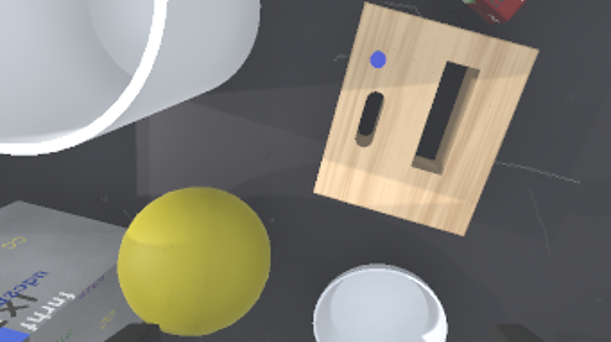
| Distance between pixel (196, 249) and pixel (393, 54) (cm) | 9.3 centimeters |
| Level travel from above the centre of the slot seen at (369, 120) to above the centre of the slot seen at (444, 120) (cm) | 2.6 centimeters |
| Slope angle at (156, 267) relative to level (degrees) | 23 degrees |
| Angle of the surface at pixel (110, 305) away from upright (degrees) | 0 degrees |
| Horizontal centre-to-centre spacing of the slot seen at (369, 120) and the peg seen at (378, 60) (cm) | 2.2 centimeters |
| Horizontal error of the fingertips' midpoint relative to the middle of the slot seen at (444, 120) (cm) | 6.6 centimeters |
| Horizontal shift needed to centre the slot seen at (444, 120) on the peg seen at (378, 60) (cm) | 3.2 centimeters |
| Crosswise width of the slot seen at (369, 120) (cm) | 0.7 centimeters |
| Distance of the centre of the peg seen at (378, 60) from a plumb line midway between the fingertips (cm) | 7.7 centimeters |
